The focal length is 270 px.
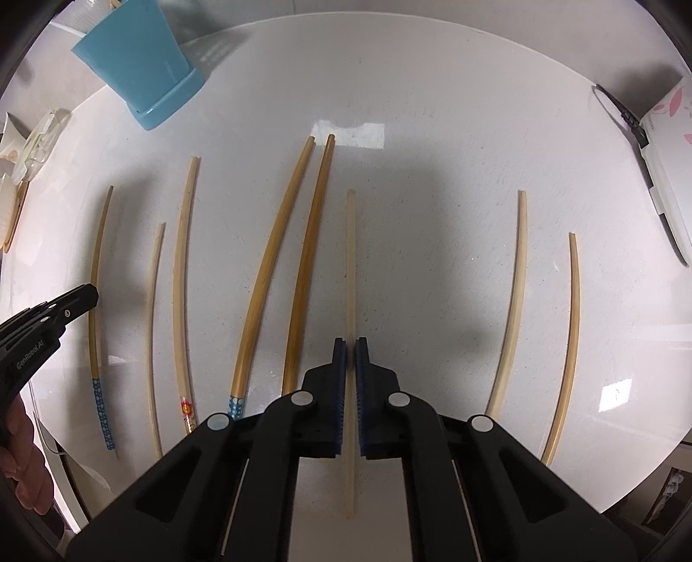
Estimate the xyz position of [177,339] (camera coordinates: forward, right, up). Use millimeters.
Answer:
(138, -109, -36)

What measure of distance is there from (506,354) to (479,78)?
8.93 inches

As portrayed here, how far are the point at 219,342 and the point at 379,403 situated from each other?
0.103 m

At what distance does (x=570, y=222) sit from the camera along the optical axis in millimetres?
144

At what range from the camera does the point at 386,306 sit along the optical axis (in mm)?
138

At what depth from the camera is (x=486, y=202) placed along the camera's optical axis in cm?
14.6

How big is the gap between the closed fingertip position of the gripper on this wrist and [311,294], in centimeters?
3.9

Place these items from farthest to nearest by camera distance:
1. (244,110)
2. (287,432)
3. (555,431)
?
1. (244,110)
2. (555,431)
3. (287,432)

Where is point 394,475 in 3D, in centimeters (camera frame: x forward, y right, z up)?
(12.3, 2.4, -11.2)

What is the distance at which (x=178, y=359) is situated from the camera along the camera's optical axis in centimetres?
13.5

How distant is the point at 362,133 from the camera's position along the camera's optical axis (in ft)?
0.510

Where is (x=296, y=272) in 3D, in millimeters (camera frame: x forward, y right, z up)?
(142, -31, 5)

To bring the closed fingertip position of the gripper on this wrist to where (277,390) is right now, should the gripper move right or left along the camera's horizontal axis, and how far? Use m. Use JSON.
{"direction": "left", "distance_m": 0.042}

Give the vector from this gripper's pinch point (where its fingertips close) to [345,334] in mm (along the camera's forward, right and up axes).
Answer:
(8, -5, 9)

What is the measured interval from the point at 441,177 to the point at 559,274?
0.338ft

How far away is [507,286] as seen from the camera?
0.454 feet

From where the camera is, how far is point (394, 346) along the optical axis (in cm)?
13.5

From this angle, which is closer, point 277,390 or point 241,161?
point 277,390

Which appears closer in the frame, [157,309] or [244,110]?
[157,309]

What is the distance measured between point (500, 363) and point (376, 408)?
0.310ft

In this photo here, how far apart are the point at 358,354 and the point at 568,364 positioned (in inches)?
5.75

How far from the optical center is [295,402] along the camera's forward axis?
2.98 inches

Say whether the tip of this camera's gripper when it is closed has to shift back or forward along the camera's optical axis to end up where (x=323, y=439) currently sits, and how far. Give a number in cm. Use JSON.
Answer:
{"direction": "back", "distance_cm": 6.3}

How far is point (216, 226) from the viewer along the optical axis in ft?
0.487

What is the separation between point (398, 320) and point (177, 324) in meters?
0.134

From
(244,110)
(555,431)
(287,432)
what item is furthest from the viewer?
(244,110)
